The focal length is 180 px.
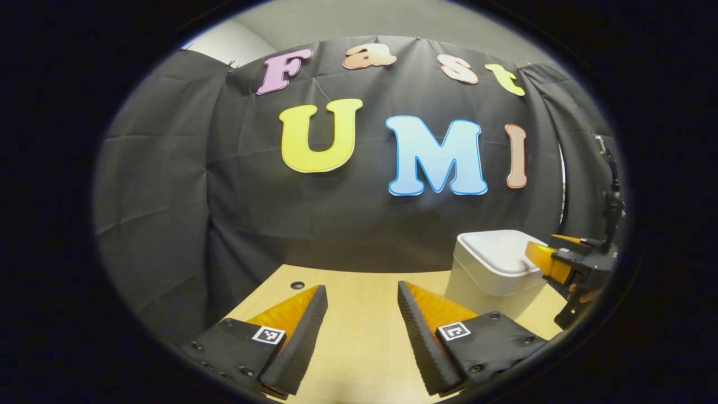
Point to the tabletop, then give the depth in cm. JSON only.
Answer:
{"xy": [359, 315], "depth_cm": 46.3}

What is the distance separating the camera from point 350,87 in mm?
593

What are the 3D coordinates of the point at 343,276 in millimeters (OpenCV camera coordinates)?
(-60, 329, 692)

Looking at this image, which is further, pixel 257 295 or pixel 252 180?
pixel 252 180

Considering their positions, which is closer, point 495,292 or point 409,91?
point 495,292

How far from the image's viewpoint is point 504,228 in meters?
0.585

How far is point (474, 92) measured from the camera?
0.503 metres

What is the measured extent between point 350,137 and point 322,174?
0.617 feet

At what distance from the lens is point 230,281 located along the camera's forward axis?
2.487 ft

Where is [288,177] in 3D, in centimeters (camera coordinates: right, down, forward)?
(-27.5, -13.2, 66.0)

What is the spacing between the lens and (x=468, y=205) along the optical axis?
1.933 feet

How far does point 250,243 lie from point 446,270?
2.986 feet

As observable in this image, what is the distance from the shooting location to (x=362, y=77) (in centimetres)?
57.8

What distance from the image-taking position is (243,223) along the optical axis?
28.05 inches

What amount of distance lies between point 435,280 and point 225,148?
1160 millimetres

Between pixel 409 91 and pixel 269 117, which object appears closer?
pixel 409 91

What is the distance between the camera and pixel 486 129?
52.4 centimetres

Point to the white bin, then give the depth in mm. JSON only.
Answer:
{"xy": [490, 272], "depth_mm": 223}

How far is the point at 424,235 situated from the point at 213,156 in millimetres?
1069
